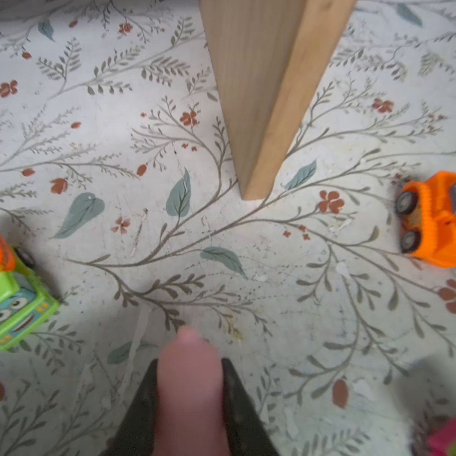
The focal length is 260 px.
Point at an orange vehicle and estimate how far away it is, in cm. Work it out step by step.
Position in the image: (444, 208)
Endpoints: (443, 267), (450, 172)
Apparent span = √((450 - 443)² + (267 - 172)²) = 95 px
Real span ≈ 4.6 cm
Distance from the camera = focal length · real span / apparent span = 260 · 4.6 / 95 = 12.6 cm
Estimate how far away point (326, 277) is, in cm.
13.6
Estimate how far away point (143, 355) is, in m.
0.123
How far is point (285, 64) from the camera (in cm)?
8.1
